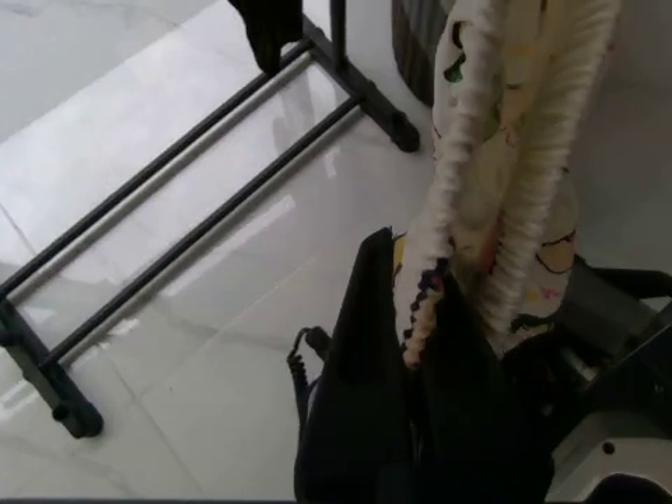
distance camera the spot at 643,256
Use centimeters. Use a full sentence. Answer: The distance between the lens and the spot at 643,256 is 75.6cm.
What distance separates the spot at 100,81 from the spot at 304,202? Use centimeters. Use a full sentence. Answer: A straight line from the spot at 100,81 to the spot at 304,202 would be 43.2cm long.
Need depth of the spot at 136,160 from the camera. Use centimeters. Use a full sentence. Answer: The distance between the lens and the spot at 136,160 is 80.1cm.
Depth of the spot at 100,81 from the viewer? Use centimeters. Use a full sentence. Answer: The spot at 100,81 has a depth from the camera of 82.8cm.
How far from the camera would you say the spot at 224,363 is? Use centimeters. Use a full sentence. Answer: The depth of the spot at 224,363 is 73.5cm.
Camera-to-spot at 80,80 range? Use centimeters. Use a full sentence. Answer: From where the picture was taken, the spot at 80,80 is about 82.9cm away.
